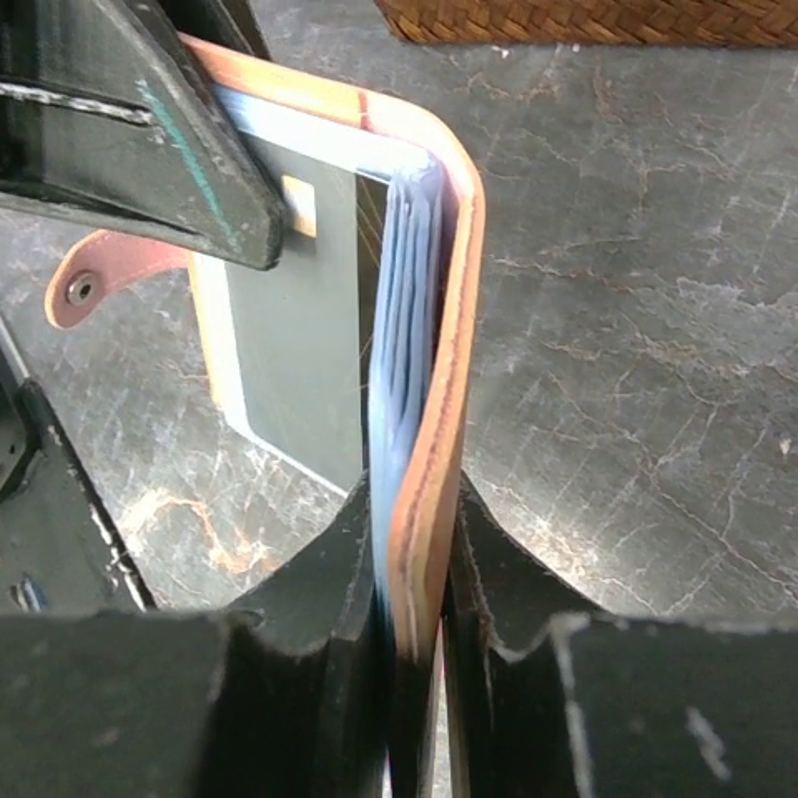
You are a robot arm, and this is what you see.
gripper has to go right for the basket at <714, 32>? Yes
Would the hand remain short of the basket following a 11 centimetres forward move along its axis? Yes
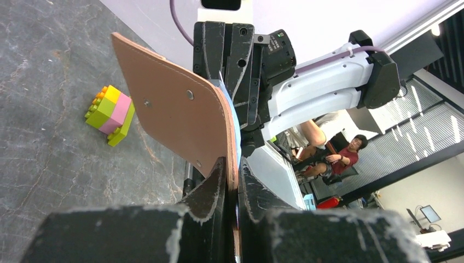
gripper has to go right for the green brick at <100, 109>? No
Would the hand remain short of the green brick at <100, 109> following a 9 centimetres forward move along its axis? Yes
